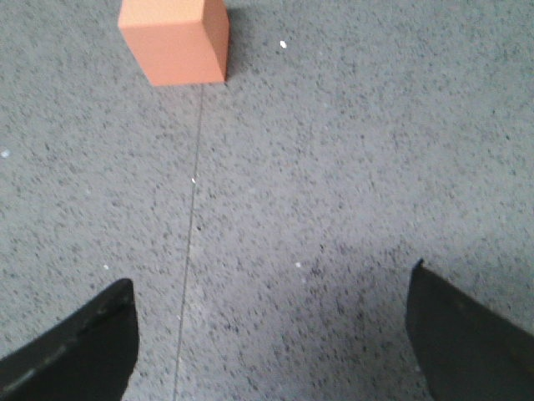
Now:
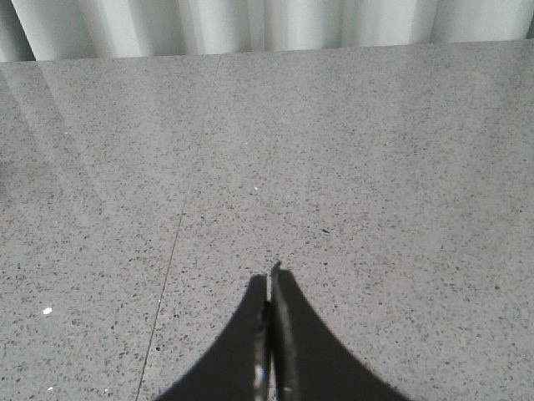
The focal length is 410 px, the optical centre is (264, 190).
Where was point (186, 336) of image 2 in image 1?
[224, 216]
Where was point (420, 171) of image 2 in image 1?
[478, 13]
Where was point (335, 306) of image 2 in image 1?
[372, 182]
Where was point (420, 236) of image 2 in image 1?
[469, 100]
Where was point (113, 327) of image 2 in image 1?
[152, 208]
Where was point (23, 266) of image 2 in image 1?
[51, 147]
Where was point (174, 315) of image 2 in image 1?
[210, 195]
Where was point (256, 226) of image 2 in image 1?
[286, 94]
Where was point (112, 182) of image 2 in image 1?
[121, 43]
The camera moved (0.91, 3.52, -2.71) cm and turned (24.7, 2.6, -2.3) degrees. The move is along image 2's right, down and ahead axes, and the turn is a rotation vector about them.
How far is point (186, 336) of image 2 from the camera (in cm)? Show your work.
Match in image 1: (224, 216)
Lens distortion: small
Without the rotation = (224, 216) rotated by (-24.7, -2.6, 2.3) degrees = (193, 409)
Shift in y = 409 - 336 = 73 px
Pixels from centre = 409 - 190 = 219 px
Depth = (focal length × move down - pixels from centre × move ahead) / shift = (410 × 3.52 - 219 × (-2.71)) / 73 = (1443.2 - (-593.49)) / 73 = 2036.69 / 73 = 27.9 cm
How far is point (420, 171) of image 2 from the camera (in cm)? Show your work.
Match in image 1: (478, 13)
Lens distortion: small
Without the rotation = (478, 13) rotated by (-24.7, -2.6, 2.3) degrees = (442, 209)
Shift in y = 209 - 171 = 38 px
Pixels from centre = 209 - 190 = 19 px
Depth = (focal length × move down - pixels from centre × move ahead) / shift = (410 × 3.52 - 19 × (-2.71)) / 38 = (1443.2 - (-51.49)) / 38 = 1494.69 / 38 = 39.3 cm
